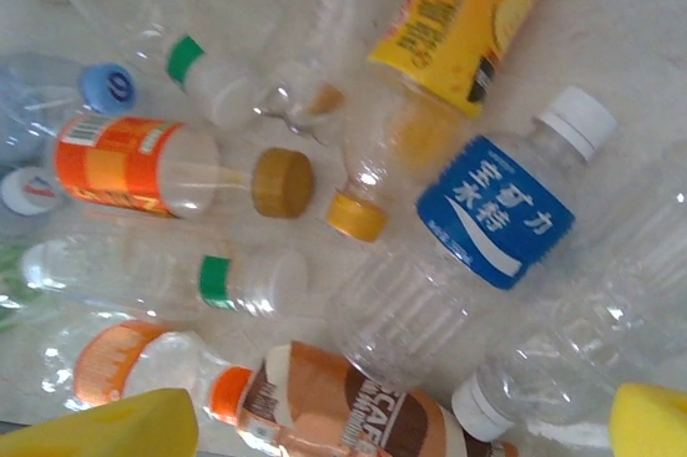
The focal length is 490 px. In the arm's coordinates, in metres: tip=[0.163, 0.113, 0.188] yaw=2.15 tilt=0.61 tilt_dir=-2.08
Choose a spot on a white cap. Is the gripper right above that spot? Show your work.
White cap: pixel (575, 113)
Spot straight below the gripper: (504, 316)
Offset right in the picture ≈ 0.038 m
Offset up in the picture ≈ 0.091 m
Picture right, in the arm's axes = (cos(yaw), sin(yaw)) = (cos(2.15), sin(2.15)) = (-0.547, 0.837)
Picture up, in the arm's axes = (-sin(yaw), cos(yaw)) = (-0.837, -0.547)
Move = offset right × picture right + offset up × picture up = 0.038 × (-0.547, 0.837) + 0.091 × (-0.837, -0.547) = (-0.097, -0.018) m
Goal = tip + move = (0.163, 0.113) + (-0.097, -0.018) = (0.066, 0.095) m
Length of the move = √((-0.097)² + (-0.018)²) = 0.099 m
Lined up (within 0.02 m)? 0.099 ≥ 0.02, so no
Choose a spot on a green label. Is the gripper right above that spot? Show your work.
Green label: pixel (215, 269)
Spot straight below the gripper: (504, 316)
Offset right in the picture ≈ -0.150 m
Offset up in the picture ≈ 0.026 m
Picture right, in the arm's axes = (cos(yaw), sin(yaw)) = (cos(2.15), sin(2.15)) = (-0.547, 0.837)
Picture up, in the arm's axes = (-sin(yaw), cos(yaw)) = (-0.837, -0.547)
Move = offset right × picture right + offset up × picture up = -0.150 × (-0.547, 0.837) + 0.026 × (-0.837, -0.547) = (0.060, -0.140) m
Goal = tip + move = (0.163, 0.113) + (0.060, -0.140) = (0.223, -0.027) m
Length of the move = √(0.060² + (-0.140)²) = 0.152 m
Lined up (within 0.02 m)? 0.152 ≥ 0.02, so no
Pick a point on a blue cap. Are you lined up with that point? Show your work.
Blue cap: pixel (109, 91)
Spot straight below the gripper: (504, 316)
Offset right in the picture ≈ -0.239 m
Offset up in the picture ≈ 0.140 m
Picture right, in the arm's axes = (cos(yaw), sin(yaw)) = (cos(2.15), sin(2.15)) = (-0.547, 0.837)
Picture up, in the arm's axes = (-sin(yaw), cos(yaw)) = (-0.837, -0.547)
Move = offset right × picture right + offset up × picture up = -0.239 × (-0.547, 0.837) + 0.140 × (-0.837, -0.547) = (0.014, -0.277) m
Goal = tip + move = (0.163, 0.113) + (0.014, -0.277) = (0.177, -0.164) m
Length of the move = √(0.014² + (-0.277)²) = 0.277 m
Lined up (within 0.02 m)? 0.277 ≥ 0.02, so no
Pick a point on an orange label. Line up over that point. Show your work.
Orange label: pixel (106, 156)
Spot straight below the gripper: (504, 316)
Offset right in the picture ≈ -0.215 m
Offset up in the picture ≈ 0.092 m
Picture right, in the arm's axes = (cos(yaw), sin(yaw)) = (cos(2.15), sin(2.15)) = (-0.547, 0.837)
Picture up, in the arm's axes = (-sin(yaw), cos(yaw)) = (-0.837, -0.547)
Move = offset right × picture right + offset up × picture up = -0.215 × (-0.547, 0.837) + 0.092 × (-0.837, -0.547) = (0.041, -0.230) m
Goal = tip + move = (0.163, 0.113) + (0.041, -0.230) = (0.204, -0.117) m
Length of the move = √(0.041² + (-0.230)²) = 0.234 m
Lined up to begin with (within 0.02 m)? 0.234 ≥ 0.02, so no
